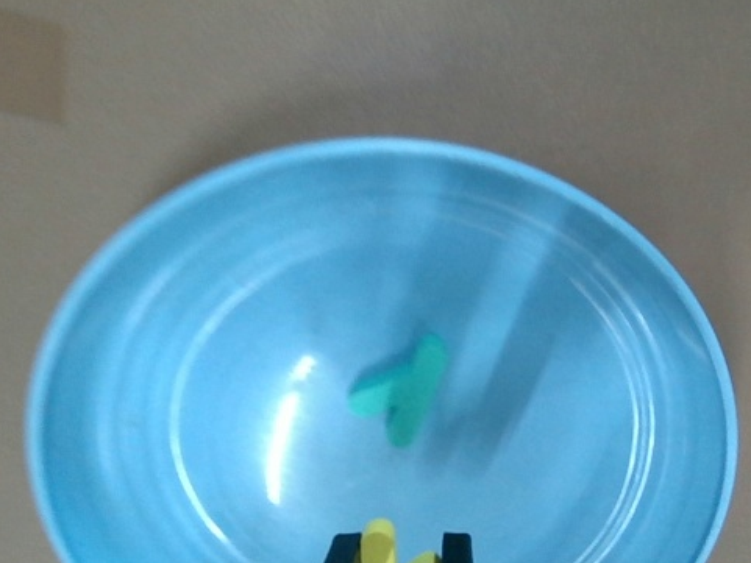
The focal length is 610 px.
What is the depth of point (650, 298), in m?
0.161
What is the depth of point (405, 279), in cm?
16.8
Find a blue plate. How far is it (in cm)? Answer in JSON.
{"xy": [205, 457], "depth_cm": 18.7}
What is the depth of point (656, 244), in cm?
17.3
